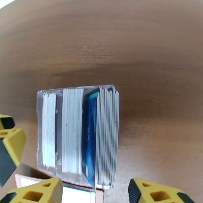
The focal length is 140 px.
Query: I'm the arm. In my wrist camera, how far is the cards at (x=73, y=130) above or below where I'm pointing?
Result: 0.5 cm up
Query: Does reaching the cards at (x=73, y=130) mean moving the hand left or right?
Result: Left
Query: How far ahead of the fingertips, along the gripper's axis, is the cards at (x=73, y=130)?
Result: 5.5 cm
